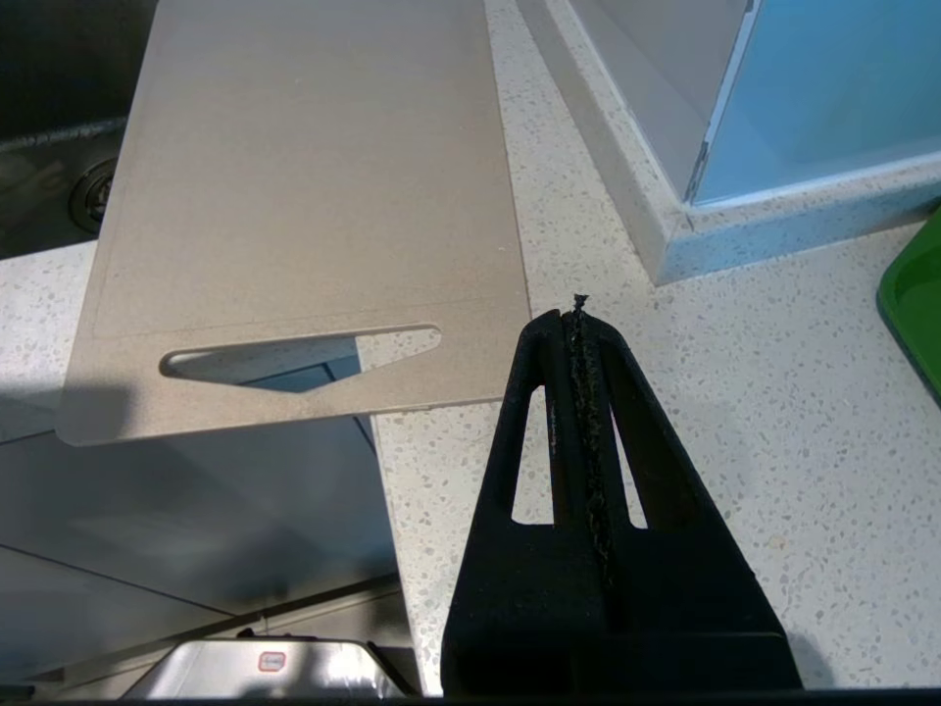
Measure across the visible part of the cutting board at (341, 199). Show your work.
True size ≈ 25.8 cm
Opposite edges: (106, 224), (510, 182)
Apparent size = √((510 - 106)² + (224 - 182)²) = 406 px
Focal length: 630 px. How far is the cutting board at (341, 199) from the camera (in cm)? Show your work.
Distance from the camera = focal length · true size / apparent size = 630 · 25.8 / 406 = 40.0 cm
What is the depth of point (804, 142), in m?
0.320
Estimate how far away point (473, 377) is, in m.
0.346
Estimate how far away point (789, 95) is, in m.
0.287
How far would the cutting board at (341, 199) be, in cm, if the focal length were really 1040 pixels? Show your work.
Distance from the camera = focal length · true size / apparent size = 1040 · 25.8 / 406 = 66.1 cm
